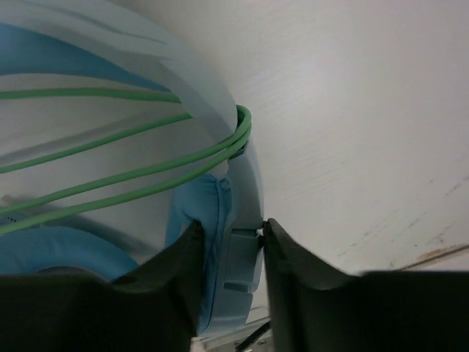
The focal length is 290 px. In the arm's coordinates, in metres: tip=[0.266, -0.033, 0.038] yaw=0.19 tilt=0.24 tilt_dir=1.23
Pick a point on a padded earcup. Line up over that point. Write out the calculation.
Padded earcup: pixel (30, 251)
Where the gripper would land: (234, 223)
Error right in the picture ~ -0.125 m
Error up in the picture ~ -0.036 m
Picture right, in the arm's axes = (cos(yaw), sin(yaw)) = (cos(0.19), sin(0.19)) = (0.982, 0.189)
Picture up, in the arm's axes = (-sin(yaw), cos(yaw)) = (-0.189, 0.982)
Move = error right * picture right + error up * picture up = -0.125 * (0.982, 0.189) + (-0.036) * (-0.189, 0.982) = (-0.116, -0.059) m
New position = tip + move = (0.266, -0.033) + (-0.116, -0.059) = (0.150, -0.092) m
Distance to move = sqrt((-0.116)**2 + (-0.059)**2) = 0.130 m
Lined up already (within 0.02 m)? 0.130 >= 0.02, so no
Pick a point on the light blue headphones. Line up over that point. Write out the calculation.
Light blue headphones: pixel (86, 38)
Where the gripper would land: (234, 223)
Error right in the picture ~ -0.048 m
Error up in the picture ~ 0.088 m
Picture right, in the arm's axes = (cos(yaw), sin(yaw)) = (cos(0.19), sin(0.19)) = (0.982, 0.189)
Picture up, in the arm's axes = (-sin(yaw), cos(yaw)) = (-0.189, 0.982)
Move = error right * picture right + error up * picture up = -0.048 * (0.982, 0.189) + 0.088 * (-0.189, 0.982) = (-0.064, 0.077) m
New position = tip + move = (0.266, -0.033) + (-0.064, 0.077) = (0.202, 0.044) m
Distance to move = sqrt((-0.064)**2 + 0.077**2) = 0.100 m
Lined up already (within 0.02 m)? 0.100 >= 0.02, so no
